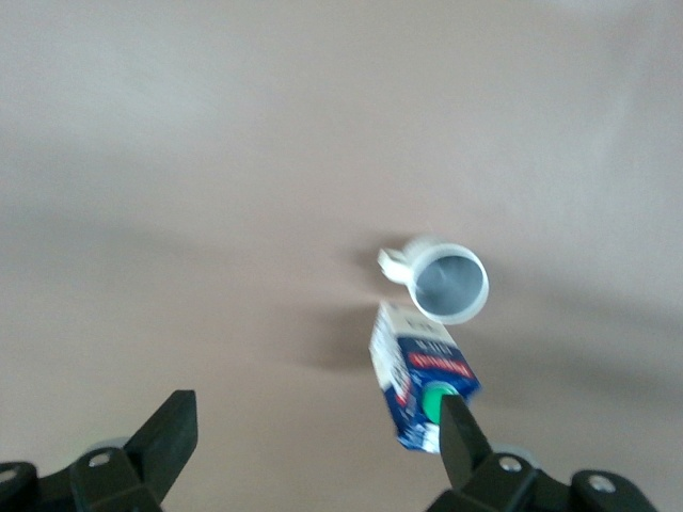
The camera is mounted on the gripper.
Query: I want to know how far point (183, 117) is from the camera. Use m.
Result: Depth: 0.490 metres.
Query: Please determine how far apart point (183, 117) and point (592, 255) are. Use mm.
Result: Roughly 542 millimetres in a straight line.
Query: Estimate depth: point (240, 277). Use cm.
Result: 53.4 centimetres from the camera.
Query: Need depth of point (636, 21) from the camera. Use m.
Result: It's about 0.474 metres away.
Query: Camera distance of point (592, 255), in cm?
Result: About 53.3 centimetres.
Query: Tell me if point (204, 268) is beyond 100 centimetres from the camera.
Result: No
